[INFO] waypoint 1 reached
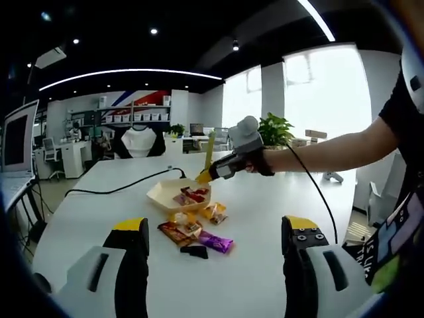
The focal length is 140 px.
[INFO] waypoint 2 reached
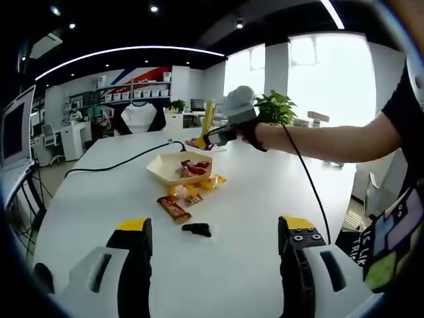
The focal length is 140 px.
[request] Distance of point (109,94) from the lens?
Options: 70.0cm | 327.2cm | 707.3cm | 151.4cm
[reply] 327.2cm
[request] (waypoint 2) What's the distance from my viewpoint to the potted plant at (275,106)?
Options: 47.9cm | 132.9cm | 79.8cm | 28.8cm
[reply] 79.8cm
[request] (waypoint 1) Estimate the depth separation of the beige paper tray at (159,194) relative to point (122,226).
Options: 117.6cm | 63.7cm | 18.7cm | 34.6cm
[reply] 34.6cm
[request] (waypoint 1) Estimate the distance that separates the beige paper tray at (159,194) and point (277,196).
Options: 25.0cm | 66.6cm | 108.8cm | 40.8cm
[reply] 40.8cm
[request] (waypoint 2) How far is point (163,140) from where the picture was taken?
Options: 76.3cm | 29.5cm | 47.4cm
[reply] 76.3cm
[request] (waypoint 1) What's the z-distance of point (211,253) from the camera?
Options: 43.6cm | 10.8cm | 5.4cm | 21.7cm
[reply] 21.7cm
